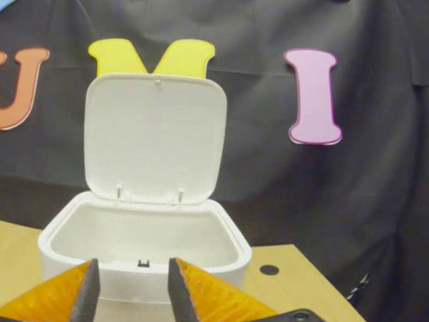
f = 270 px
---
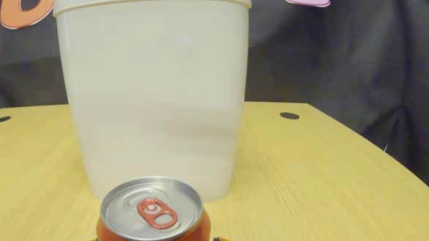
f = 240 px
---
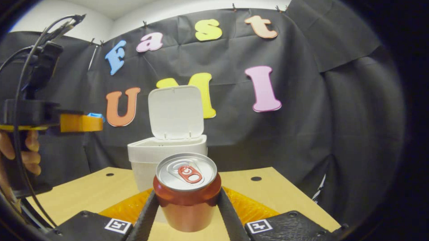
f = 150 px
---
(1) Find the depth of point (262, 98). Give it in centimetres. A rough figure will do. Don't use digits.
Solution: Seventy-five centimetres.
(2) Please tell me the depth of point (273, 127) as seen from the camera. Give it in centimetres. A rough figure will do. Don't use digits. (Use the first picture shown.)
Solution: Sixty-nine centimetres.
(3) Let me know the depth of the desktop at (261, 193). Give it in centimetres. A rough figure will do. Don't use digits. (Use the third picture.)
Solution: Forty-nine centimetres.
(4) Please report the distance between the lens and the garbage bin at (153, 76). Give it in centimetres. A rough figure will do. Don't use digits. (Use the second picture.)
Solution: Twenty-one centimetres.
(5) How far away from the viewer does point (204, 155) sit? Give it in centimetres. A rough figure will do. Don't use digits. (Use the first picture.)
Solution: Thirty-six centimetres.
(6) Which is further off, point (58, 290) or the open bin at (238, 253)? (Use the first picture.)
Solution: The open bin at (238, 253).
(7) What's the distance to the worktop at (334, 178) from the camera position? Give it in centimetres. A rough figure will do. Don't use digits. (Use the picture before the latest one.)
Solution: Thirty-three centimetres.
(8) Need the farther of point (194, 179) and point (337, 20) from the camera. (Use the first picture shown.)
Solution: Point (337, 20).
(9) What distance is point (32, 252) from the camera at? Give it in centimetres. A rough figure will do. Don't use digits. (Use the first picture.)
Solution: Fifty-one centimetres.
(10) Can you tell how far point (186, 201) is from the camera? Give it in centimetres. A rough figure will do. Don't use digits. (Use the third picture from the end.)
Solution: Thirty-eight centimetres.
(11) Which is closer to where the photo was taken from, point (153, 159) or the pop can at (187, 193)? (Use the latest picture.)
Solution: The pop can at (187, 193).
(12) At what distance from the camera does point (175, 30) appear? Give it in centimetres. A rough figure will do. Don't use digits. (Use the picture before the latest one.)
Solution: Nineteen centimetres.
